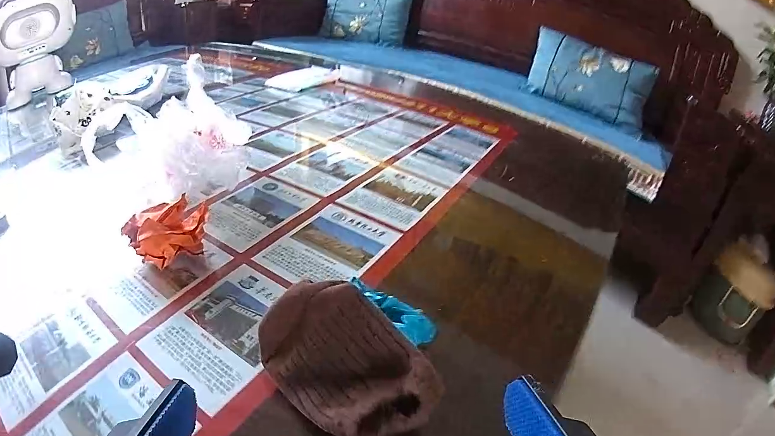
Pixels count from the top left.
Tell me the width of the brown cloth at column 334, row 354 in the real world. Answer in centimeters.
It measures about 6.1 cm.
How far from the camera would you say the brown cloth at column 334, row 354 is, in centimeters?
It's 18.2 cm away.
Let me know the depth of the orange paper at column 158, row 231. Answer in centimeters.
23.7 cm from the camera.
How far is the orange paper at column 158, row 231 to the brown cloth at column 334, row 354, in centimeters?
About 14.7 cm.
